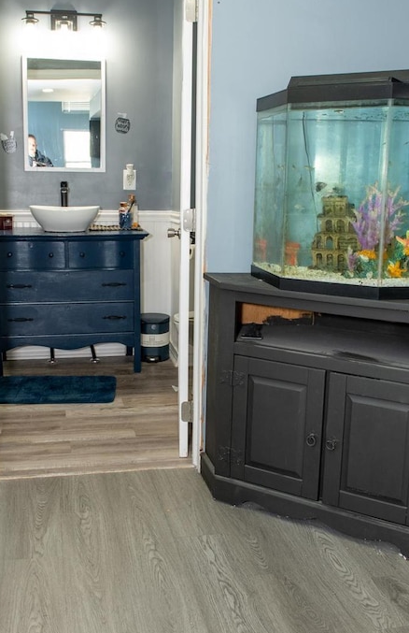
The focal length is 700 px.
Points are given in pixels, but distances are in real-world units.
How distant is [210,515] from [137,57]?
343 cm

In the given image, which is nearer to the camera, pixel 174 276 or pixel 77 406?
pixel 77 406

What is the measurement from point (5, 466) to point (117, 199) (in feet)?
7.87

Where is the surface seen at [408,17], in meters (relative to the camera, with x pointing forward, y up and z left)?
(2.93, 1.29, -0.88)

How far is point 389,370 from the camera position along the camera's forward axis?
94.2 inches

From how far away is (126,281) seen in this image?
15.1ft

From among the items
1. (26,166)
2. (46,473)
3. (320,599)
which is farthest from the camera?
(26,166)

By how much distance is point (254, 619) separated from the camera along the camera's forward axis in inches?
82.8

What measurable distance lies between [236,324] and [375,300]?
24.0 inches

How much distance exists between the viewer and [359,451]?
98.2 inches

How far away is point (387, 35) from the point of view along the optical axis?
293 centimetres

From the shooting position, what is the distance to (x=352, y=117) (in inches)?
92.8

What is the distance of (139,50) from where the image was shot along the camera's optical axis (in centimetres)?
489

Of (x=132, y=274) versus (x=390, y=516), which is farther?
(x=132, y=274)

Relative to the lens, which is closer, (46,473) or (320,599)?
(320,599)

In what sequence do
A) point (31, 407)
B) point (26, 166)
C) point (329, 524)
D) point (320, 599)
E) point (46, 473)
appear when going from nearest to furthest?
point (320, 599), point (329, 524), point (46, 473), point (31, 407), point (26, 166)

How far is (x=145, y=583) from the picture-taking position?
2.28 meters

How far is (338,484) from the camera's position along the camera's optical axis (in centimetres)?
256

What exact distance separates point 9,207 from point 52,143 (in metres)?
0.53

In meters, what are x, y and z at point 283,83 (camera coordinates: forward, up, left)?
(2.88, 0.98, -0.33)

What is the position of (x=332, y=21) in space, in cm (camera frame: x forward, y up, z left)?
(287, 124, -54)

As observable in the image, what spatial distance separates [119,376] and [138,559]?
88.1 inches

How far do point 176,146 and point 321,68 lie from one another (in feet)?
6.95
